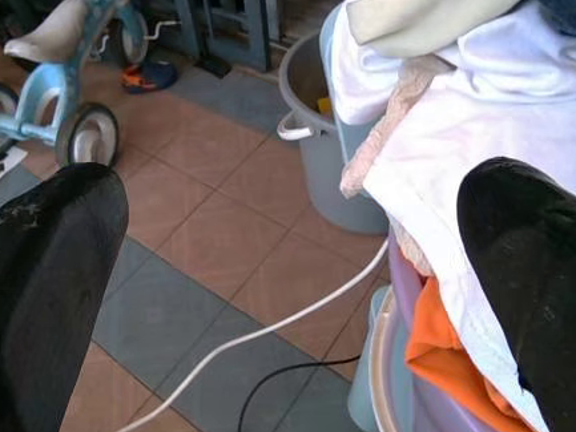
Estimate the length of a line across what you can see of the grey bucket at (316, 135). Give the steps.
Physical span ≈ 34.3 cm
Edge pixels: (286, 54), (352, 231)
Span in pixels = sqrt((352 - 286)^2 + (231 - 54)^2) = 189 px
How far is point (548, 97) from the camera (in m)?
0.208
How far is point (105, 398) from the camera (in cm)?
85.8
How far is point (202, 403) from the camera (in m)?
0.855
